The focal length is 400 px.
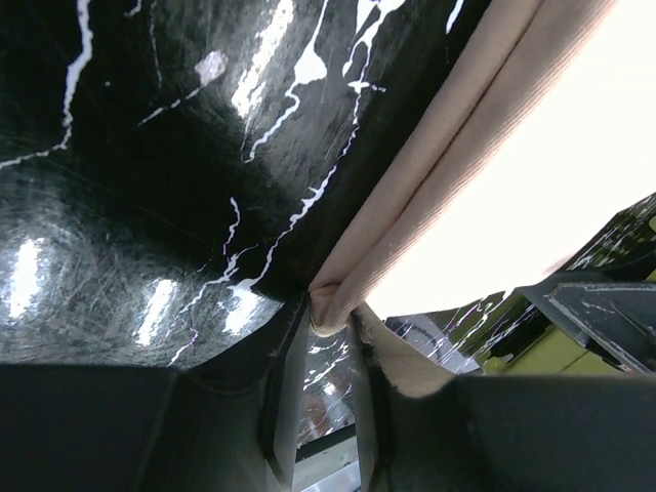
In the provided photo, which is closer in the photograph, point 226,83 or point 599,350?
point 226,83

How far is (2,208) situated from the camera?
0.071 m

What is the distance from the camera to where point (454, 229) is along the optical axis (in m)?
0.150

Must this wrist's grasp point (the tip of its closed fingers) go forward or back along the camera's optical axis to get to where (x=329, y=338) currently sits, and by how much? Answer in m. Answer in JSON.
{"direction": "forward", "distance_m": 0.044}

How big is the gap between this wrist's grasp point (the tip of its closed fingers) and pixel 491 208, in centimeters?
7.4

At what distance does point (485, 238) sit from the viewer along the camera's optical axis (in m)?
0.172

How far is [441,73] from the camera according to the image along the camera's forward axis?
105 millimetres

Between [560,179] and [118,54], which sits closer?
[118,54]

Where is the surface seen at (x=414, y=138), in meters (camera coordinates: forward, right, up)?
(0.113, 0.024, 0.031)

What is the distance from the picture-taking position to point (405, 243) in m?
0.122

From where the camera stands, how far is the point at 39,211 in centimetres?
7.5

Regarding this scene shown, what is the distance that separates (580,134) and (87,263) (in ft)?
0.541

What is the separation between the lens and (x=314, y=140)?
0.099 m

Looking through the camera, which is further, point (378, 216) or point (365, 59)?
point (378, 216)

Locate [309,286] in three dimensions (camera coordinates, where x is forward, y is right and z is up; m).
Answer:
(0.147, -0.007, -0.013)

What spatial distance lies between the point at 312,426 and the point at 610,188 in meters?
0.245

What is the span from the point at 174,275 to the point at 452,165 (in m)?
0.081

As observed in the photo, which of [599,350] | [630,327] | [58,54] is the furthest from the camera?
[599,350]

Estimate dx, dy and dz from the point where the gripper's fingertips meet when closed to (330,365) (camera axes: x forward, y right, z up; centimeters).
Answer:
(7.2, 0.2, -4.5)

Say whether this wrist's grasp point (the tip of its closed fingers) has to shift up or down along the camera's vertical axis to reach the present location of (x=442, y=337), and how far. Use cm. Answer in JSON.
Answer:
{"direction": "down", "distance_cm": 5.1}

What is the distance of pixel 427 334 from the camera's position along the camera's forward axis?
0.285m

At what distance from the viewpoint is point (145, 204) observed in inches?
3.37

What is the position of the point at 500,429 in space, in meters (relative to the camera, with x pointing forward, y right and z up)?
(0.031, 0.013, -0.014)

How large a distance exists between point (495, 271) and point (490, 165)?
0.116 m

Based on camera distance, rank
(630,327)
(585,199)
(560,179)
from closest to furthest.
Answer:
(560,179), (585,199), (630,327)

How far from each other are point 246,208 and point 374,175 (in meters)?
0.041

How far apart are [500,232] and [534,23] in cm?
9.8
